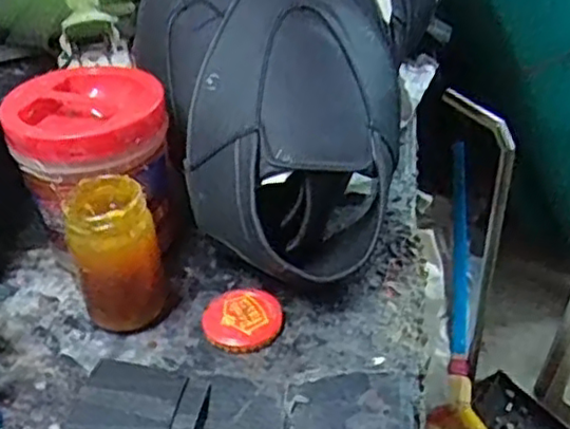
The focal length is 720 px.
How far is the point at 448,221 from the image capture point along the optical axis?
59.82 inches

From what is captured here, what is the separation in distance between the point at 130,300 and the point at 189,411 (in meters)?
0.102

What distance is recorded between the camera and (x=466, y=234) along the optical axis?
1.509 m

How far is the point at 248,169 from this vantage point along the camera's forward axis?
531 mm

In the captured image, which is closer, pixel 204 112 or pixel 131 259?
pixel 131 259

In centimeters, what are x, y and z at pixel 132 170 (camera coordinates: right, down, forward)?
(-11.5, -3.3, 54.8)

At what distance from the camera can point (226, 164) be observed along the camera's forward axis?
1.796ft

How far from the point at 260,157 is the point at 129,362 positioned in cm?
17.6

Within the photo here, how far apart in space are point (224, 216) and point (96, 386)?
5.93 inches

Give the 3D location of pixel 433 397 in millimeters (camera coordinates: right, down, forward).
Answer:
(258, 318, 1259)

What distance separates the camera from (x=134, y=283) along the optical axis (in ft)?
1.727

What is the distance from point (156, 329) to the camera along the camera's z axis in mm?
548

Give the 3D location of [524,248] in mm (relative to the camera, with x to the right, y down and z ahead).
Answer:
(536, 77, 1623)

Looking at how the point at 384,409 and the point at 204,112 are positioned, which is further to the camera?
the point at 204,112

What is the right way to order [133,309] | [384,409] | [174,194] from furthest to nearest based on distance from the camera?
[174,194] → [133,309] → [384,409]

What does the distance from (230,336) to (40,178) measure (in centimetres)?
18.2

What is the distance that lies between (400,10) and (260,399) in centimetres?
41.1

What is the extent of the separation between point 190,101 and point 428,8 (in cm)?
37.9

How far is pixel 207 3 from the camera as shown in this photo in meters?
0.602

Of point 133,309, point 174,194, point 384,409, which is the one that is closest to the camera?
point 384,409

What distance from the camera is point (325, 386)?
498 mm

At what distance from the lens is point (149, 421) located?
455 millimetres

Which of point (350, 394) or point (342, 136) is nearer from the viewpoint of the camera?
point (350, 394)
